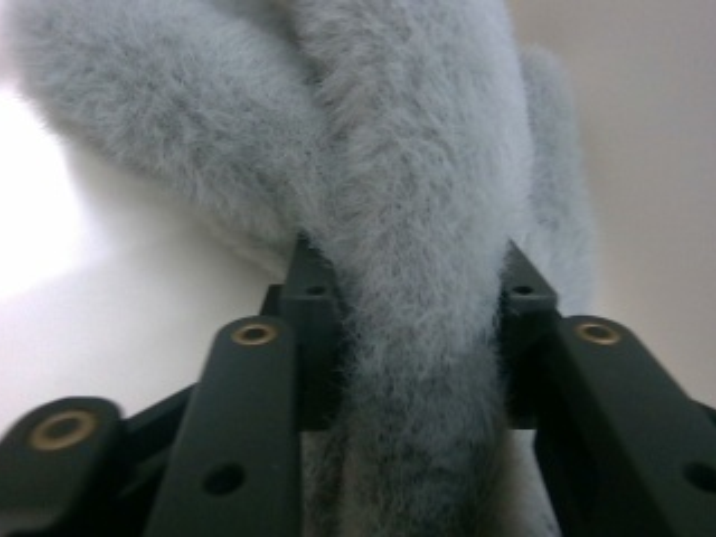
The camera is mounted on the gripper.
Where along the depth axis is pixel (314, 206), counting from the camera? Use cm. Answer: 9.8 cm.
which one closer to camera, pixel (401, 146) or pixel (703, 479)? Answer: pixel (703, 479)
Answer this for the image: pixel (661, 189) closer to the camera than the grey fluffy cloth near (419, 224)? Answer: No.
Out of pixel (533, 291) and pixel (692, 274), which one is the farther away? Answer: I think pixel (692, 274).
